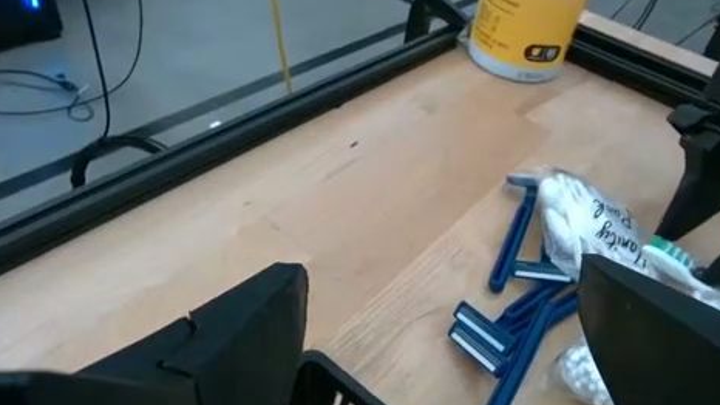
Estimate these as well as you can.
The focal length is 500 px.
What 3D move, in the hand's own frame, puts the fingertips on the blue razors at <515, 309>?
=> Right by 6 cm, down by 12 cm, forward by 16 cm.
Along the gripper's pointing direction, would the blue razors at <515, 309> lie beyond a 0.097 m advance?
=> Yes.
